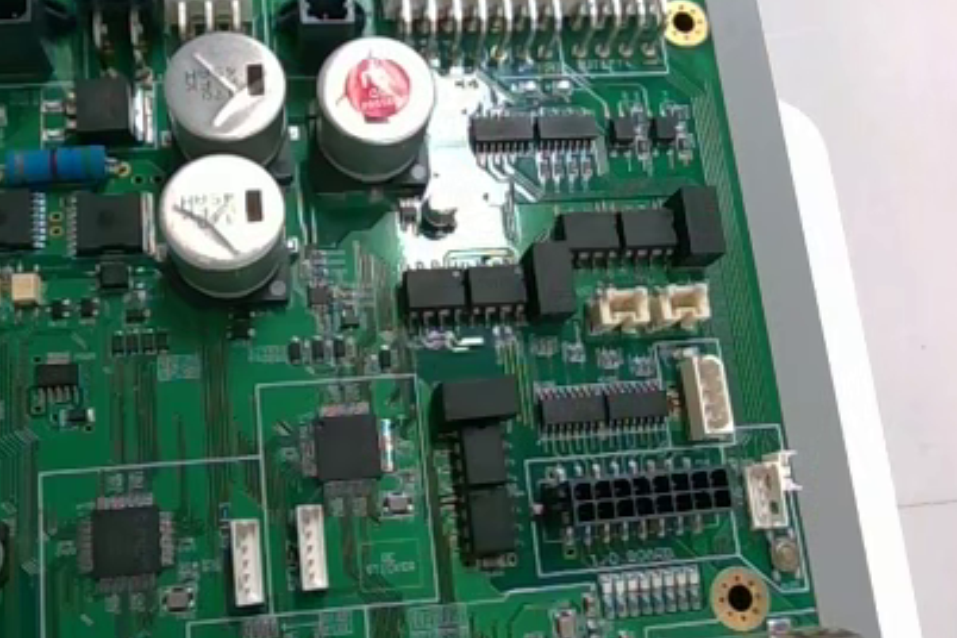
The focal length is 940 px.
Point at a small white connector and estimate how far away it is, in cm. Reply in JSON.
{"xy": [767, 489], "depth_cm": 14.5}
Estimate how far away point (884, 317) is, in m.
0.333
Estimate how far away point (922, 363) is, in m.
0.332
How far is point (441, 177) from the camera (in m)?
0.154
